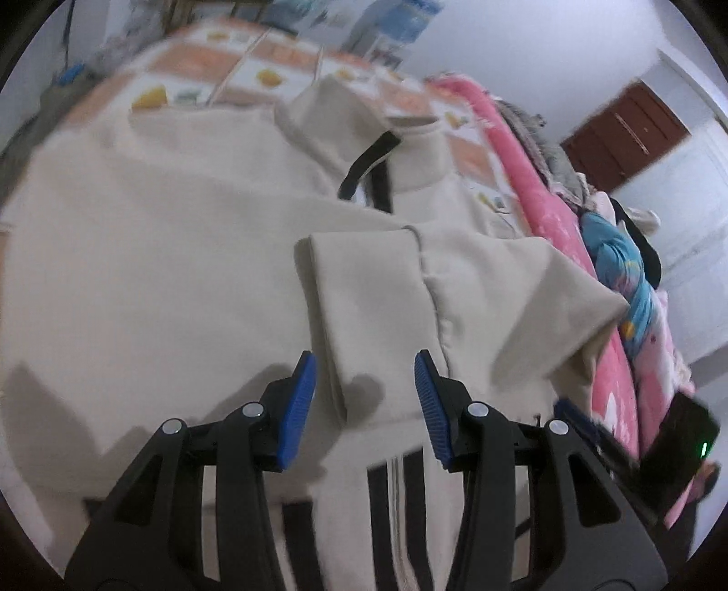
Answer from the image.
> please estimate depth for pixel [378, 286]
159 millimeters.
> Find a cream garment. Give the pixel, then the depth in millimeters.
[159, 254], 111 millimeters
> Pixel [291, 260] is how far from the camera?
153 millimeters.
